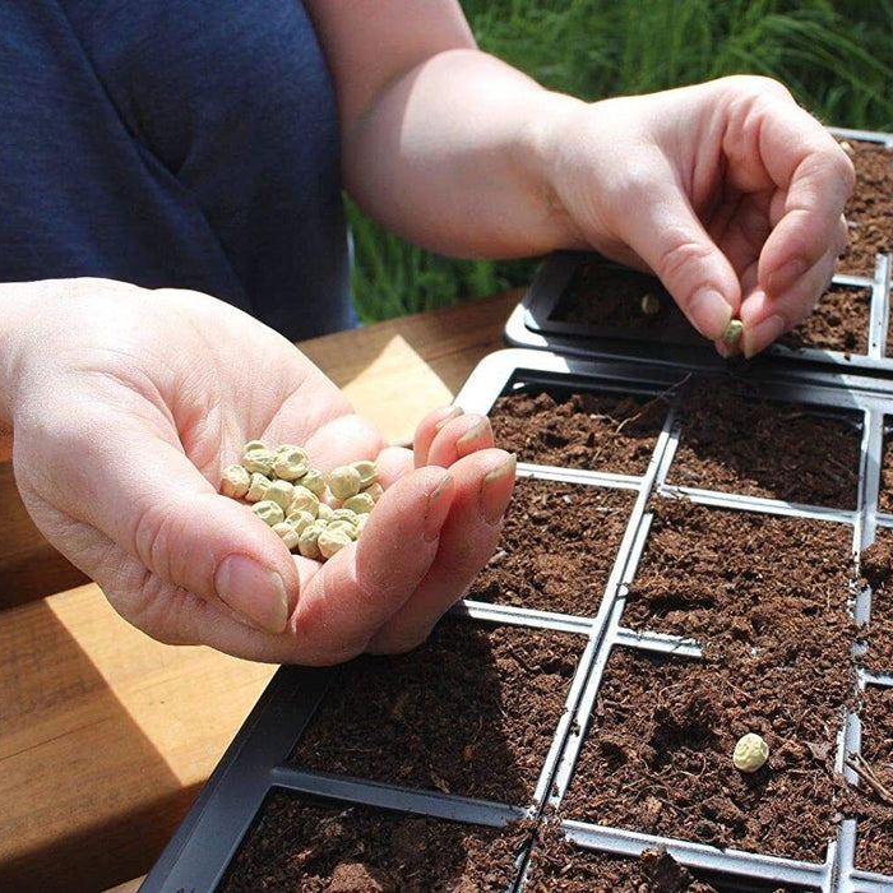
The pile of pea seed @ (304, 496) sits 39.9 centimeters from the camera.
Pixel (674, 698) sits 38.4 centimeters from the camera.
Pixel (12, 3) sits 48.1 centimeters from the camera.
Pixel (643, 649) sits 39.7 centimeters from the camera.
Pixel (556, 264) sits 54.3 centimeters from the camera.
